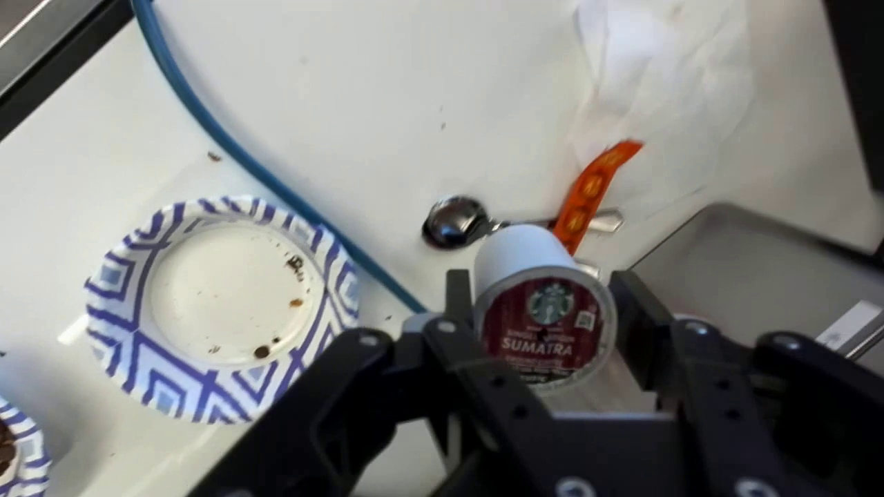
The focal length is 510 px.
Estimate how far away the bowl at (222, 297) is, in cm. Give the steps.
Physical size: about 14.7 cm
Edges: (124, 390), (304, 220)
Size in the image = sqrt((304 - 124)^2 + (390 - 220)^2) = 248 px
Depth = focal length * physical size / size in the image = 510 * 14.7 / 248 = 30.2 cm
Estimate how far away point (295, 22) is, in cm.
28.7
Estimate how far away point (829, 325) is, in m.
0.288
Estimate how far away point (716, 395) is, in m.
0.092
